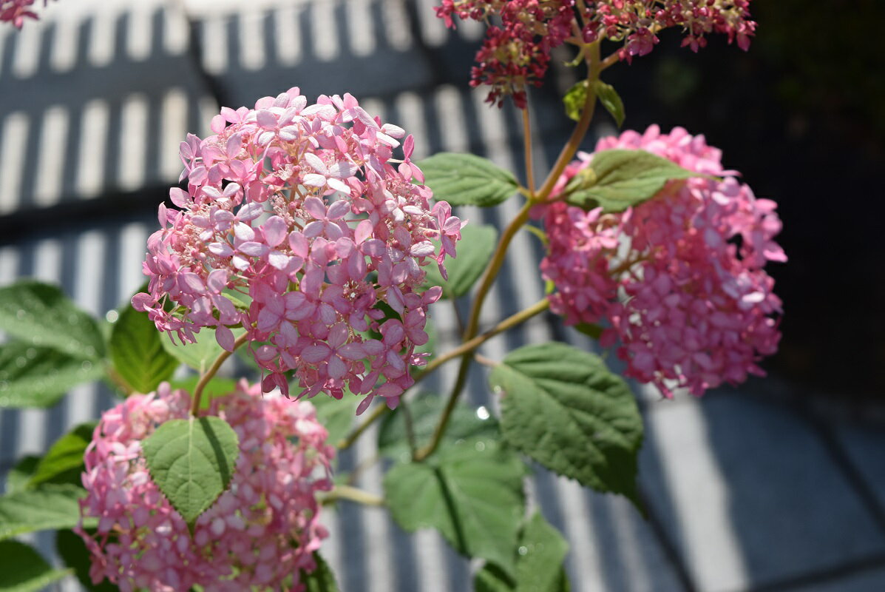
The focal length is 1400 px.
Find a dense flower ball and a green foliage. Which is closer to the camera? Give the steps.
Dense flower ball: at (302, 246), depth ≈ 51.9 cm
Green foliage: at (571, 415), depth ≈ 67.3 cm
Comparison: 51.9 < 67.3
Closer: dense flower ball
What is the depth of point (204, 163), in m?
0.55
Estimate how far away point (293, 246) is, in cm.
51.8
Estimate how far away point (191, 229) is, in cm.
54.0
